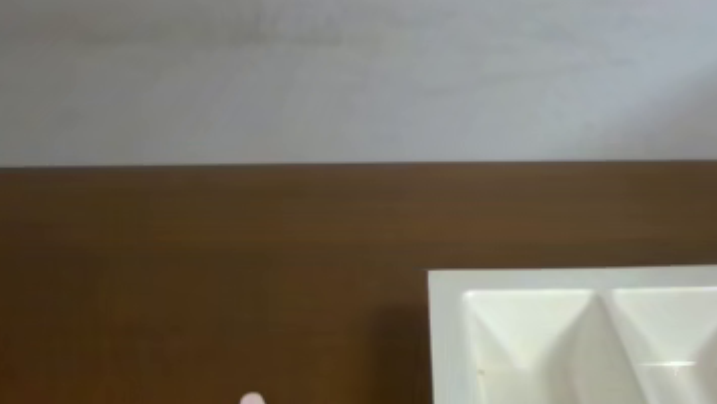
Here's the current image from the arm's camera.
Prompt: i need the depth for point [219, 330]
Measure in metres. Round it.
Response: 0.41 metres

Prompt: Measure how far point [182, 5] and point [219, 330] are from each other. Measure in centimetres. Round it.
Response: 31 centimetres

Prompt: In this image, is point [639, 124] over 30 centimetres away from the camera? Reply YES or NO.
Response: YES

